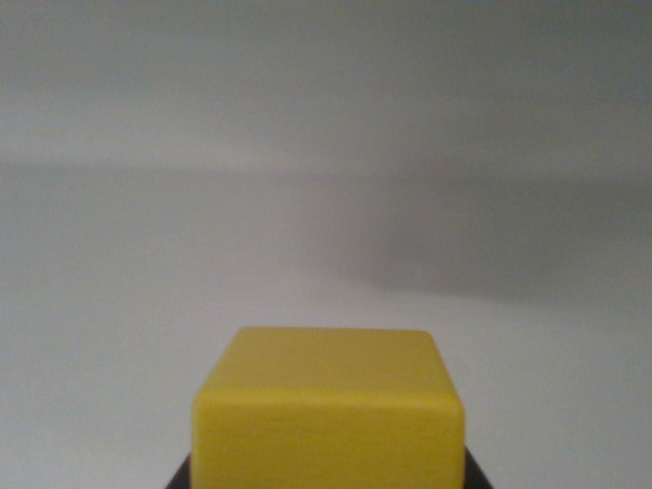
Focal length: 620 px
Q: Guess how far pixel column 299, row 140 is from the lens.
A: 0.20 m
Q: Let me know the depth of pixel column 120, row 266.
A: 0.21 m
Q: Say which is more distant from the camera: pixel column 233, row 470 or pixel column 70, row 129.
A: Pixel column 70, row 129
